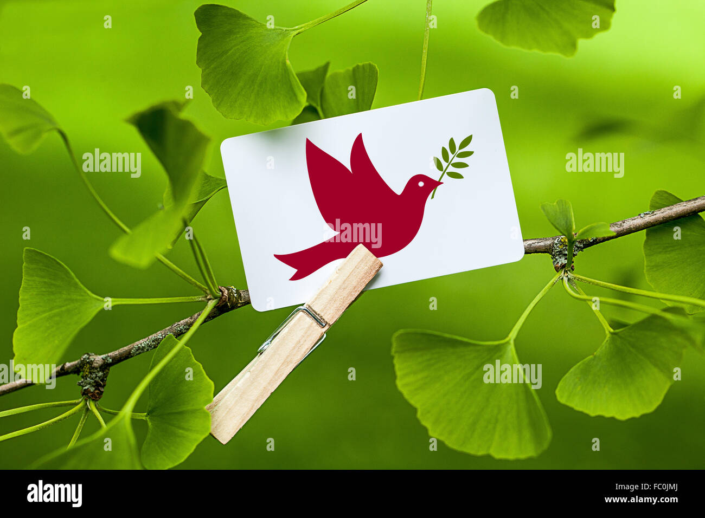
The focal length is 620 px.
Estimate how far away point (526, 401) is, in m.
0.178
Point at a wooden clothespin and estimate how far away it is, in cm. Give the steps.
Pixel: (289, 344)
Edges: (211, 433), (371, 253)
Size in the image = sqrt((371 - 211)**2 + (433 - 253)**2) = 241 px
True size ~ 7.5 cm
Distance from the camera = focal length * true size / size in the image = 620 * 7.5 / 241 = 19.3 cm
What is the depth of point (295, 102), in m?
0.188
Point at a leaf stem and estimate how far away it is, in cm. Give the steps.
Pixel: (117, 219)
Edges: (57, 130), (205, 292)
Size in the image = sqrt((205 - 57)**2 + (292 - 130)**2) = 219 px
True size ~ 6.6 cm
Distance from the camera = focal length * true size / size in the image = 620 * 6.6 / 219 = 18.7 cm
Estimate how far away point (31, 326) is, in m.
0.186
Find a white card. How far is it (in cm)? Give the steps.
Pixel: (373, 196)
Edges: (235, 218), (508, 173)
Size in the image = sqrt((508 - 235)**2 + (218 - 173)**2) = 277 px
True size ~ 9.2 cm
Distance from the camera = focal length * true size / size in the image = 620 * 9.2 / 277 = 20.6 cm
